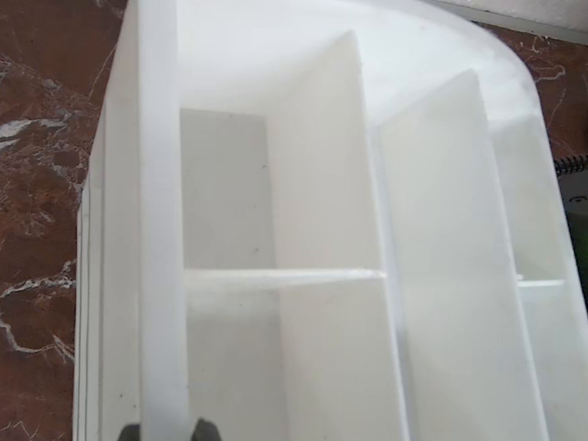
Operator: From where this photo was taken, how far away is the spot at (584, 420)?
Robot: 19.5 centimetres
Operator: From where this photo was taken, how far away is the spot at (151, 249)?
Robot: 8.3 centimetres
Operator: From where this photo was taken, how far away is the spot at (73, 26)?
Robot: 34.1 centimetres
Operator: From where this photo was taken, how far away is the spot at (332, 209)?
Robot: 13.8 centimetres
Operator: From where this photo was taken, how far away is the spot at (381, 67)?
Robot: 15.3 centimetres
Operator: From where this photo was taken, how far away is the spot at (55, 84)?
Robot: 32.5 centimetres
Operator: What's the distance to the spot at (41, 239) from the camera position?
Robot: 30.1 centimetres
